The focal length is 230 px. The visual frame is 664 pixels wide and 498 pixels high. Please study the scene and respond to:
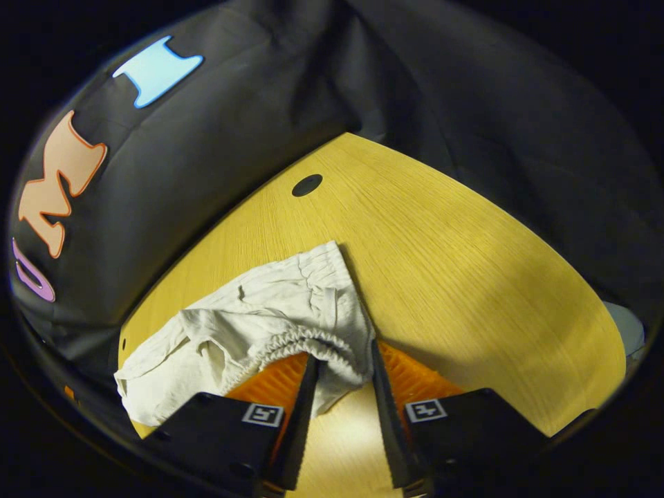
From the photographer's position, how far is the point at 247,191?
0.406 metres

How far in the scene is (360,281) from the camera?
0.178 metres

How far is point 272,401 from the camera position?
69 mm

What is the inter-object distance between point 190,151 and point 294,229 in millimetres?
273

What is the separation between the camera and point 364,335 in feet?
0.441

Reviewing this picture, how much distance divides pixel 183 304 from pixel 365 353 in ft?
1.121

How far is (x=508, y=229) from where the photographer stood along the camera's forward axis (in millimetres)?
131

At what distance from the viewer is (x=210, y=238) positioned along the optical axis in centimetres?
39.2

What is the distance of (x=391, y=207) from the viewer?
20.9 cm

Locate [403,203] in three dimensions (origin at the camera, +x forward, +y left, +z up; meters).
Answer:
(0.204, -0.069, 0.051)

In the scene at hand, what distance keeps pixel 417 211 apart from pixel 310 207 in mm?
139

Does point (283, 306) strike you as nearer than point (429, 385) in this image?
No

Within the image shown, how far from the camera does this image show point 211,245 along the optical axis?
1.228 ft

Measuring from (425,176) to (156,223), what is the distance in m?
0.489

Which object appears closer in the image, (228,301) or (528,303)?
(528,303)

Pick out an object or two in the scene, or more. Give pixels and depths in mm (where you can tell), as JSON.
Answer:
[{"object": "trousers", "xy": [243, 318], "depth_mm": 187}, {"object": "gathered elastic waist", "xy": [285, 339]}]

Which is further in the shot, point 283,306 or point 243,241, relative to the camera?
point 243,241

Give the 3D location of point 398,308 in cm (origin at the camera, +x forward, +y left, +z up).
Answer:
(14.7, -4.7, -4.8)
